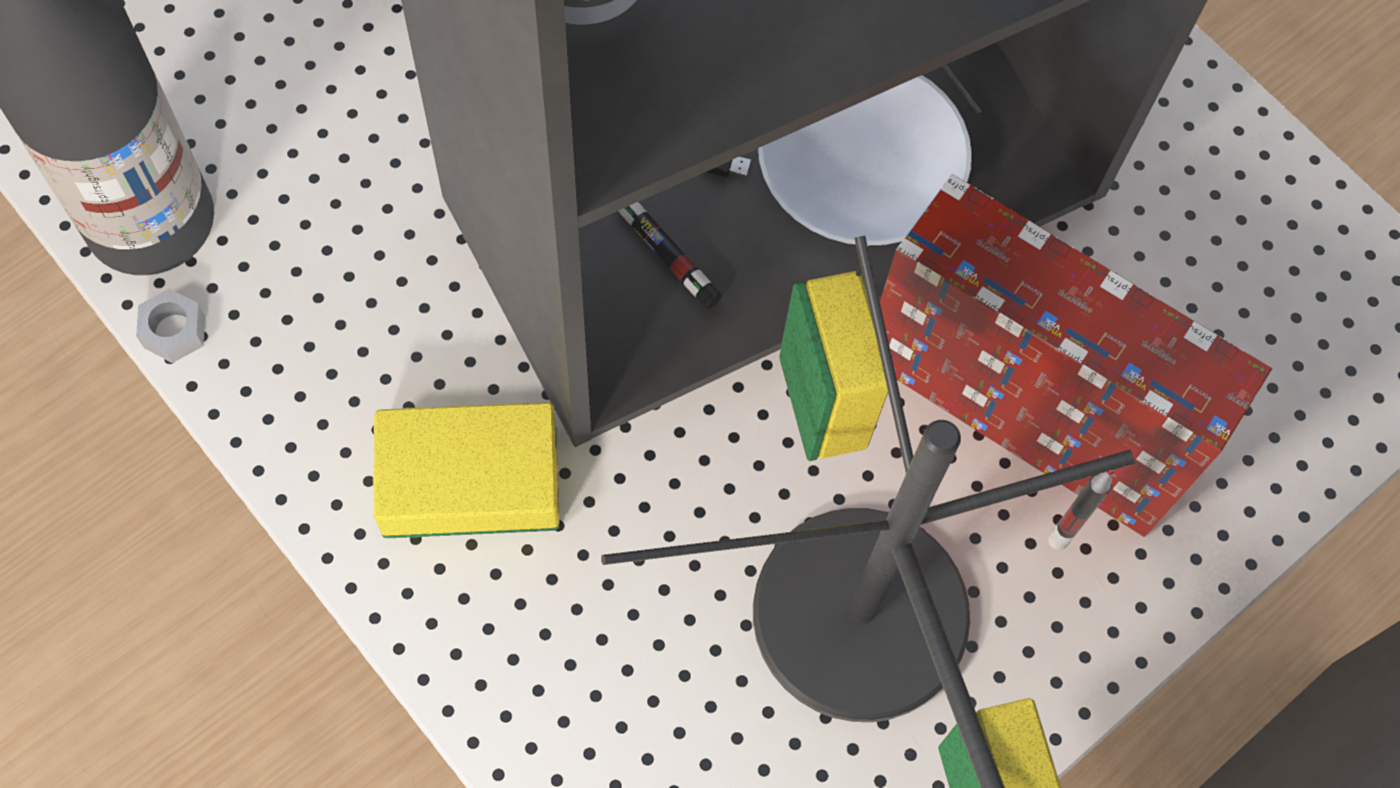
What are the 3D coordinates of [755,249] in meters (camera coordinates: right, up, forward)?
(0.037, 0.097, 1.199)

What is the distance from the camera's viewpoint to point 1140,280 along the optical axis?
3.983ft

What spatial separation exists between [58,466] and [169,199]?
0.754 m

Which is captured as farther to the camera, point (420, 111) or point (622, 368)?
point (420, 111)

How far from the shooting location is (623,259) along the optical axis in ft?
3.914

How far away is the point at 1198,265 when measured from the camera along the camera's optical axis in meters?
1.220

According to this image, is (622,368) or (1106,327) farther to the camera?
(622,368)

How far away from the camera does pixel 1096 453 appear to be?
1090 millimetres

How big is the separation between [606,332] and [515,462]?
0.389ft

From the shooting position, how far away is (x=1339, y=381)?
3.909ft

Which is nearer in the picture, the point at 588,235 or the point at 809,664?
the point at 809,664

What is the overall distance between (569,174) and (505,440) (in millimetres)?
321

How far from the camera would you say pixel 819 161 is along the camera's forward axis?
122.1cm

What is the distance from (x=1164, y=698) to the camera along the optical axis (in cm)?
173.8

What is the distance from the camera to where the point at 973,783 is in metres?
0.912

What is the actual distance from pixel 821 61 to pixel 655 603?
0.378m

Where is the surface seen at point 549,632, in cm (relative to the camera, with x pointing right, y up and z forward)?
(-9.4, -14.8, 111.0)
